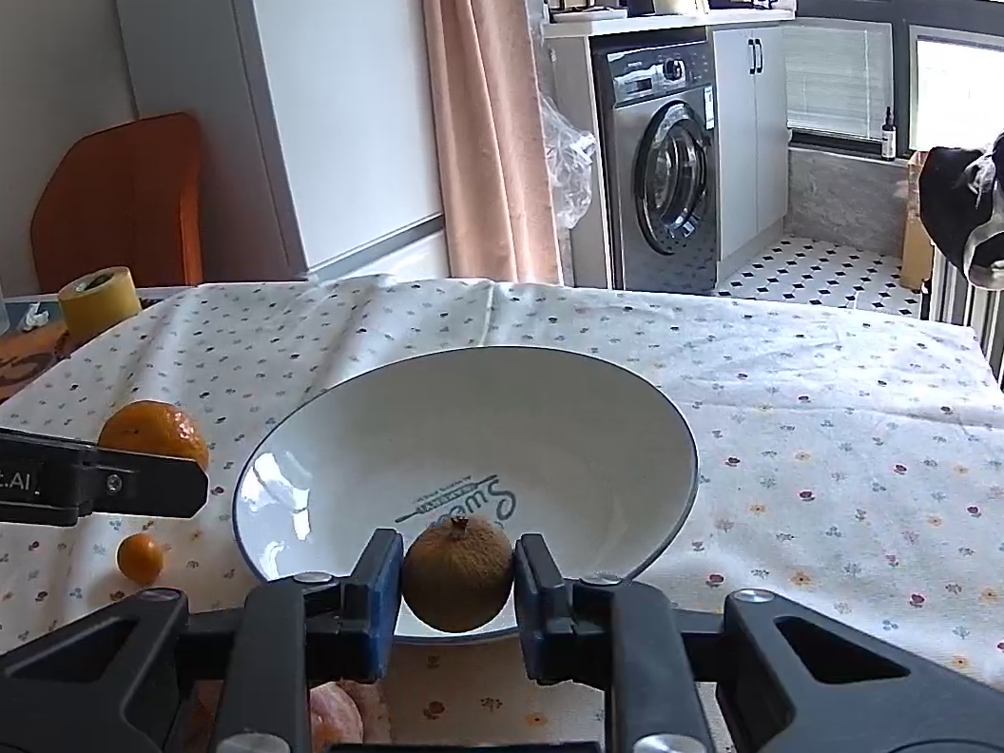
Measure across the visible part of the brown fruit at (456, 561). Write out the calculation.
Real size ≈ 2.1 cm
Opposite edges: (456, 516), (456, 631)
Size in the image = 631 − 516 = 115 px
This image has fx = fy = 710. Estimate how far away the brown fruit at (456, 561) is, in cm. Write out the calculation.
Distance = focal length × real size / size in the image = 710 × 2.1 / 115 = 13.0 cm
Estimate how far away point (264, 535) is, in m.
0.295
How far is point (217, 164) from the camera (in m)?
1.183
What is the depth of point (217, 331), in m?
0.583
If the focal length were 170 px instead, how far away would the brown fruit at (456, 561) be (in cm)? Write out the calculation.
Distance = focal length × real size / size in the image = 170 × 2.1 / 115 = 3.1 cm
